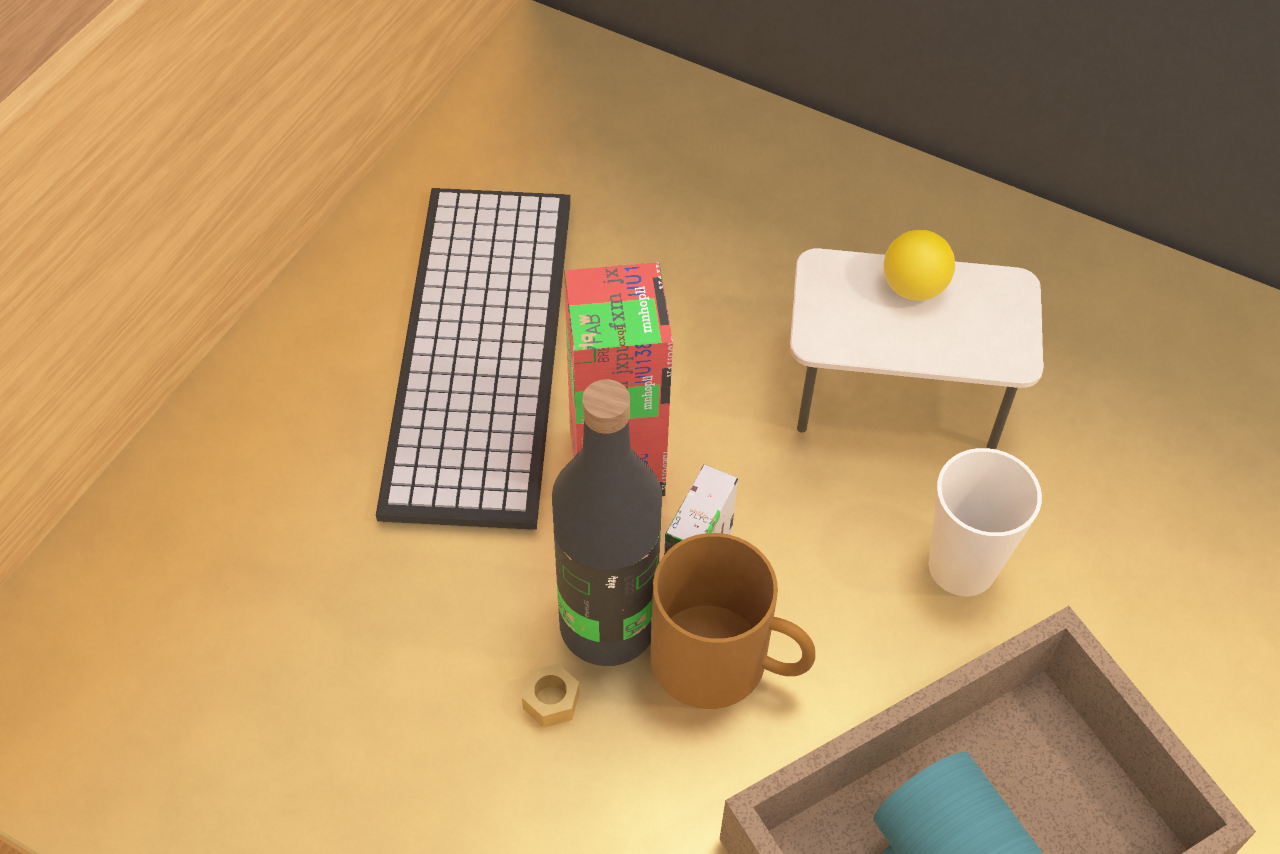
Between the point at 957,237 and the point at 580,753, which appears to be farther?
the point at 957,237

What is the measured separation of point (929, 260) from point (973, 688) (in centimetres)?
33.4

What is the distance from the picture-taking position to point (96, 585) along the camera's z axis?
1.270 m

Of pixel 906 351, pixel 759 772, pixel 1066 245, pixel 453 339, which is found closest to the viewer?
pixel 759 772

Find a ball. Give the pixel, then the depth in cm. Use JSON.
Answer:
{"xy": [919, 265], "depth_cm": 126.0}

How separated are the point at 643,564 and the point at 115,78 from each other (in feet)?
1.667

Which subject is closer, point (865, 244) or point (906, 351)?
point (906, 351)

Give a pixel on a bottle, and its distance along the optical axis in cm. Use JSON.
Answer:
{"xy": [606, 535], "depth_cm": 107.9}

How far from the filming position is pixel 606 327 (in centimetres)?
115.7

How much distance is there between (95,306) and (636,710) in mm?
515

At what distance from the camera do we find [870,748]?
1.140 m

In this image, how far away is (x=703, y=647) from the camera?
3.720ft

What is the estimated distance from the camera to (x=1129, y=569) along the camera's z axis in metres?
1.290

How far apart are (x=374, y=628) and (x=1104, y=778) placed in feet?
1.848

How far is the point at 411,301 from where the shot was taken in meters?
1.437

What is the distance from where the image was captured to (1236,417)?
4.517 ft

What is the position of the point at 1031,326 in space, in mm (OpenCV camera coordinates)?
(315, -81, 1290)

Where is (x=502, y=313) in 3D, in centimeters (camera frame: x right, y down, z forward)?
(-12.1, -10.0, 140.9)

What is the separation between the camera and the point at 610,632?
1190 mm
